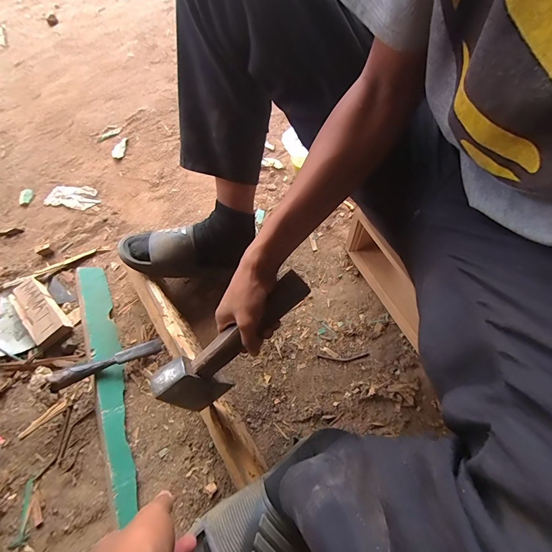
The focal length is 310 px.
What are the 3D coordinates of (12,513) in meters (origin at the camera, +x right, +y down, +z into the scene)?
(-0.424, 0.381, 0.498)

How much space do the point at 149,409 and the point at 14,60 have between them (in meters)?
1.132

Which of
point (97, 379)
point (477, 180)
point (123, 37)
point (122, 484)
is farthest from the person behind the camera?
point (123, 37)

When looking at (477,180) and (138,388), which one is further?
(138,388)

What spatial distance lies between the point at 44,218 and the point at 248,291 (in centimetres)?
65.6

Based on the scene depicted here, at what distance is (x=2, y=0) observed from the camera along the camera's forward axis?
1.081 meters

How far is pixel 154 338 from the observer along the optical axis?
601 mm

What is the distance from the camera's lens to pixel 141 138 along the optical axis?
812mm

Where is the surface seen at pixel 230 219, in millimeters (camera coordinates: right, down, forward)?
(-85, -106, 580)

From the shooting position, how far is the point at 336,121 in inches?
12.85

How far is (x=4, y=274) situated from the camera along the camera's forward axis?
2.207 feet

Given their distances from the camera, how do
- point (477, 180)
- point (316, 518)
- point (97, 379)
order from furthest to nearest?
point (97, 379) → point (477, 180) → point (316, 518)

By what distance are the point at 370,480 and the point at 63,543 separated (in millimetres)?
548

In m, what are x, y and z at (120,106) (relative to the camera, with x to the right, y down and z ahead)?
(-0.432, -0.469, 0.858)

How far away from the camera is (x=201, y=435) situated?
1.752ft

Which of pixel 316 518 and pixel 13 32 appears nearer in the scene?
pixel 316 518

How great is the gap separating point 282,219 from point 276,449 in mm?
392

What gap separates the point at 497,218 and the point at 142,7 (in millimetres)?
1297

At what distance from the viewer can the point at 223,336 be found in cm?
39.0

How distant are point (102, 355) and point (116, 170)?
18.48 inches

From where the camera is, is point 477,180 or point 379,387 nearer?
point 477,180

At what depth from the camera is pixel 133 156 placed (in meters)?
0.790

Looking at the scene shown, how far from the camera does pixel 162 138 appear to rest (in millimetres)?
810
